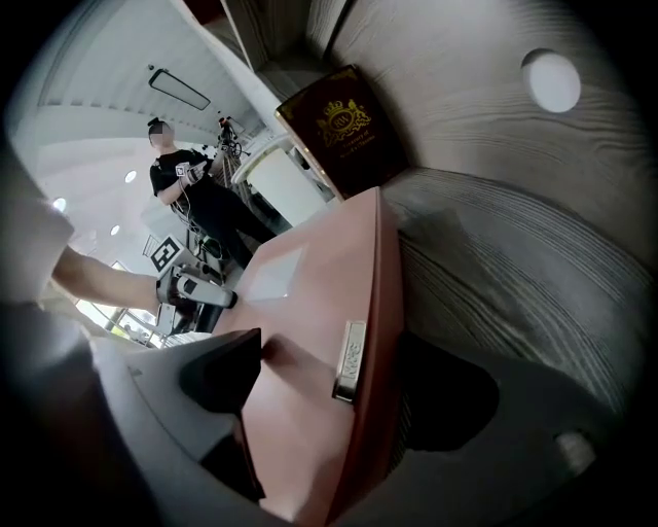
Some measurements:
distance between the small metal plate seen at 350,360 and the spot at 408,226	170 millimetres
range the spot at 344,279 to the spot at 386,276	28 millimetres
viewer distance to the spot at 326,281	111 millimetres
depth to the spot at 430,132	170 millimetres
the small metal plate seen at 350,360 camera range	68 millimetres
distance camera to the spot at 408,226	181 millimetres
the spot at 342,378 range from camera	64 millimetres
